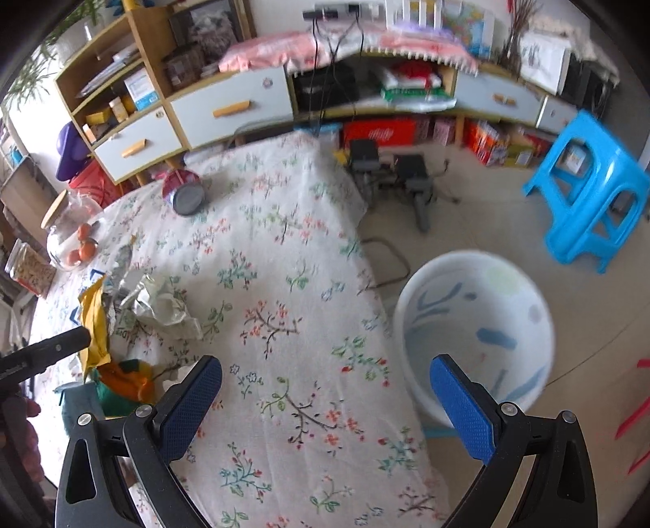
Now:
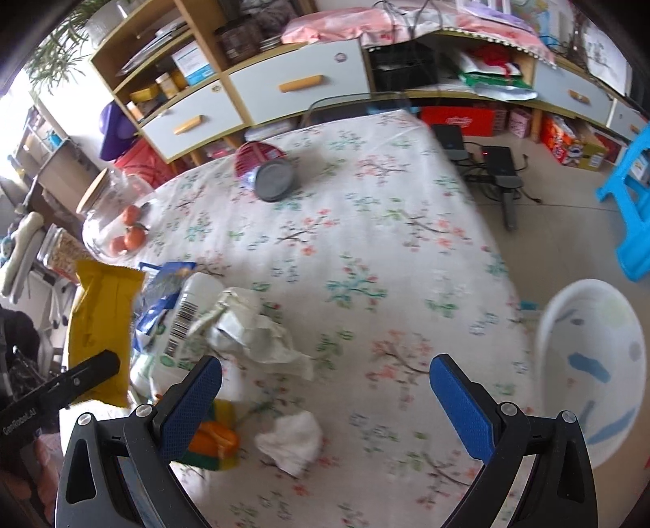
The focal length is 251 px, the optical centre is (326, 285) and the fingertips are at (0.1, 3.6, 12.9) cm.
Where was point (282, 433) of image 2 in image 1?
[180, 378]
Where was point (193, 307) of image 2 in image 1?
[127, 291]
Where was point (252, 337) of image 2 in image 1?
[157, 304]
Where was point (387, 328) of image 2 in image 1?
[256, 300]
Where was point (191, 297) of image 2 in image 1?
[125, 284]
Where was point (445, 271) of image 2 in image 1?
[303, 255]
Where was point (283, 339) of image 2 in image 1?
[180, 309]
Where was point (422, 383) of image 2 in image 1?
[279, 337]
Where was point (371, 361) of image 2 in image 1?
[244, 324]
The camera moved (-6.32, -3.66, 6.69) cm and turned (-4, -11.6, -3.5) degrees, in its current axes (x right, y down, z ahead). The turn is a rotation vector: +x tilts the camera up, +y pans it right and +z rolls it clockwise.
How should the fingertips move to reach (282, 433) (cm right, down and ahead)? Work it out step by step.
Same point in image 1: (180, 378)
Lens distortion: significant, but it mostly cancels in the depth
Corrected for the turn = (180, 378) rotated by (4, 11.6, 3.5) degrees = (240, 345)
Parallax in y = 345 − 433 = -88 px
Pixels from centre = 345 − 285 = 60 px
Depth = (focal length × move down − pixels from centre × move ahead) ÷ parallax = (251 × (-3.66) − 60 × 6.69) ÷ (-88) = (-918.66 − 401.4) ÷ (-88) = -1320.06 ÷ (-88) = 15.0 cm
Right of the camera ≈ -3.0 cm
Down from the camera ≈ 10.2 cm
From the fingertips = (right, down, depth) − fingertips = (-3.0, 10.2, 15.0) − (0.1, 3.6, 12.9) = (-3.1, 6.6, 2.1) cm
Is that point where the fingertips would close? no
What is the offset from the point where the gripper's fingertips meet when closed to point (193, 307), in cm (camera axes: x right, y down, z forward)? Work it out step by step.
Same point in image 1: (127, 291)
Lens distortion: too large to triangulate
Depth by eye ≈ 16.4 cm
Right of the camera ≈ -9.6 cm
Down from the camera ≈ 1.6 cm
From the fingertips = (right, down, depth) − fingertips = (-9.6, 1.6, 16.4) − (0.1, 3.6, 12.9) = (-9.7, -2.0, 3.5) cm
Is that point where the fingertips would close? no
